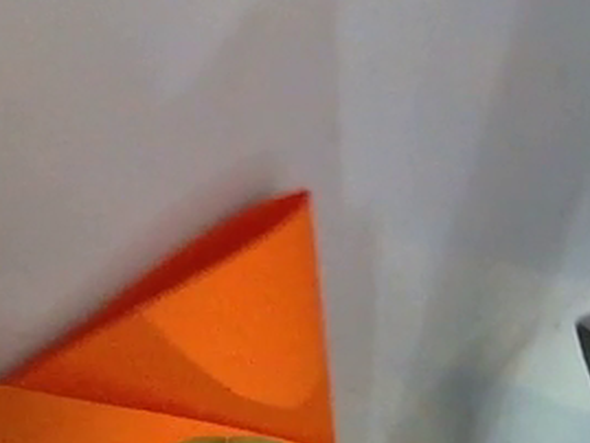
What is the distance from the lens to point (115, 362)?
0.125 metres

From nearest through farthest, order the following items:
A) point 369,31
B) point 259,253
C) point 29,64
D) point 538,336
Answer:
1. point 29,64
2. point 259,253
3. point 369,31
4. point 538,336

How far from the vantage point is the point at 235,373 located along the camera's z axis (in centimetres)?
14.5

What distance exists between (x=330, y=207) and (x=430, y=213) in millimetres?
43

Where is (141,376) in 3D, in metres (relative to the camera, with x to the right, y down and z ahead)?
(-0.023, 0.023, 0.129)

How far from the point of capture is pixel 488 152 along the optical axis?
22.7 centimetres

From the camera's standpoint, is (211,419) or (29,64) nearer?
(29,64)

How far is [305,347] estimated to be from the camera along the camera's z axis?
158 mm

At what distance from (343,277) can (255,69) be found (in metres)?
0.053

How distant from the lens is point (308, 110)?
159mm

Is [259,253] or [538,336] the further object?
[538,336]

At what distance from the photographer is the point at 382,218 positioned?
7.39 inches

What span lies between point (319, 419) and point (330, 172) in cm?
4.7

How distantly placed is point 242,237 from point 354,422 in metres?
0.069

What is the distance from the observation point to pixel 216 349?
0.140m

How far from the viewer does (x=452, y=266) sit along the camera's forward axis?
0.725 ft

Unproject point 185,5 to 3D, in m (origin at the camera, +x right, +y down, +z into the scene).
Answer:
(-0.017, -0.033, 0.128)

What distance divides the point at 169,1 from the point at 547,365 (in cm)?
21.2

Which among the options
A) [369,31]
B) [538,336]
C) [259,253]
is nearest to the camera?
[259,253]

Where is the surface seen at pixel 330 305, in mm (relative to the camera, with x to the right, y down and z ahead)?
(7, 17, 176)

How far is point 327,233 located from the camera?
171mm

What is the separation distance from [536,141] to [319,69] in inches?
4.46

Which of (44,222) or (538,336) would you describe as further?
(538,336)
